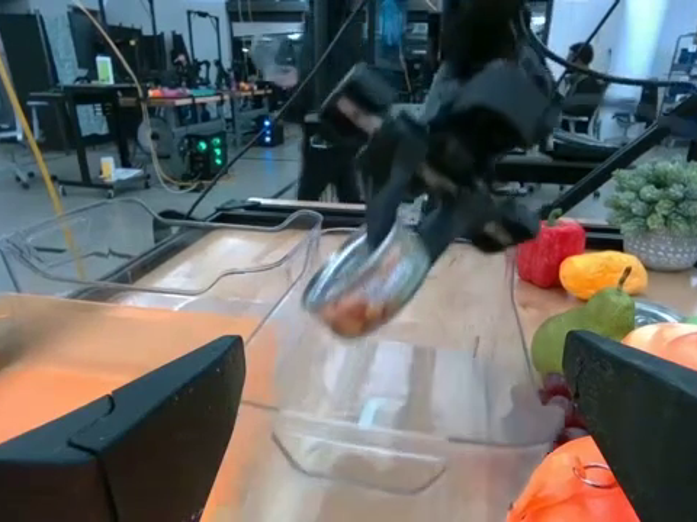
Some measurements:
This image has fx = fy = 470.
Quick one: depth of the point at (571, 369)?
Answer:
approximately 4.0in
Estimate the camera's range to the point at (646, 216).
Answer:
approximately 22.6in
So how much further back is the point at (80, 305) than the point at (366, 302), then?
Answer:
approximately 3.5in
